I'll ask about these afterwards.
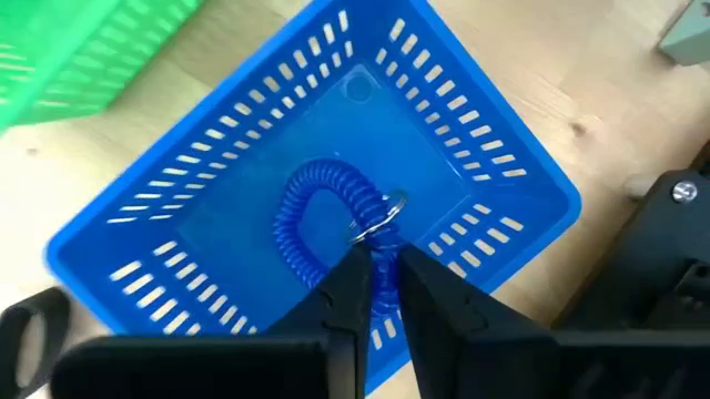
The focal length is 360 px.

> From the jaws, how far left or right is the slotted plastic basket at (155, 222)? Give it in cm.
left by 9.9
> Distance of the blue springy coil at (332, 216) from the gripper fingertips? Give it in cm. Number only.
7.4
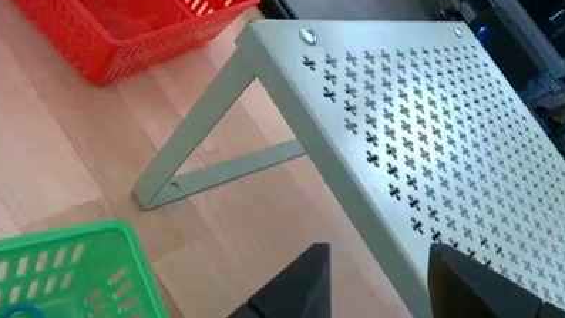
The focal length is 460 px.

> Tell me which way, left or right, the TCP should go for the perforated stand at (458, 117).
right
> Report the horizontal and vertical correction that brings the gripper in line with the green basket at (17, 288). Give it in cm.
left by 15.3, down by 5.8
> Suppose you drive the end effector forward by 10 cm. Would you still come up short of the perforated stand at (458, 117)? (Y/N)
Y
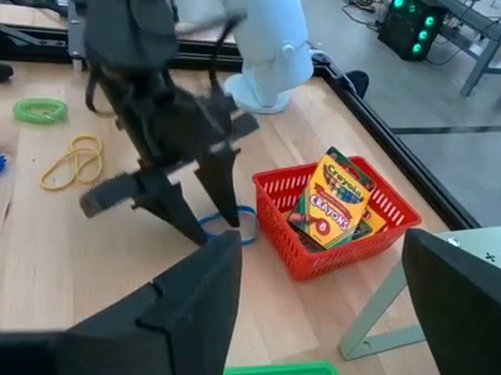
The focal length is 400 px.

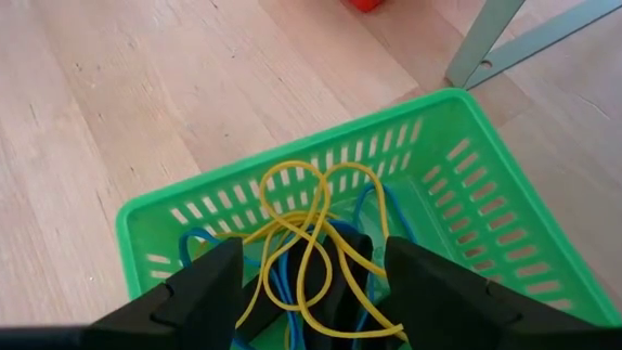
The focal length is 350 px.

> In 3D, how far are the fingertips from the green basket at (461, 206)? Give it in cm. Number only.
9.3
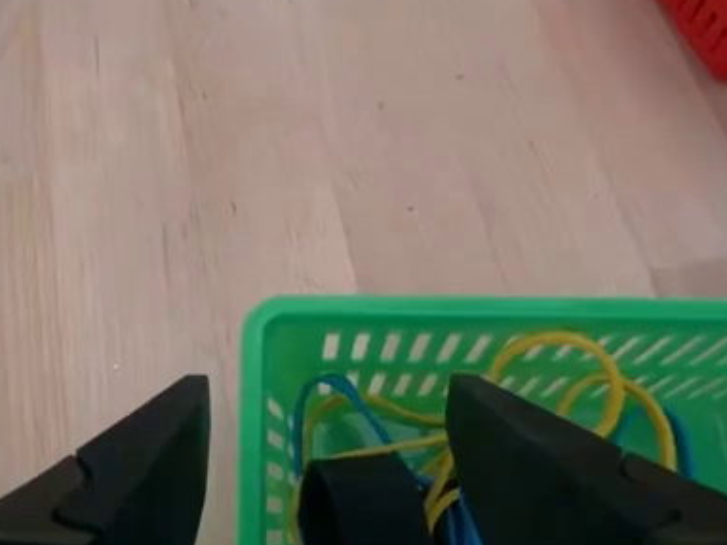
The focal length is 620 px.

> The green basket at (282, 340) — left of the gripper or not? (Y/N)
Y
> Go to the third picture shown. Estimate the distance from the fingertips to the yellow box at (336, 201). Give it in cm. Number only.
32.0
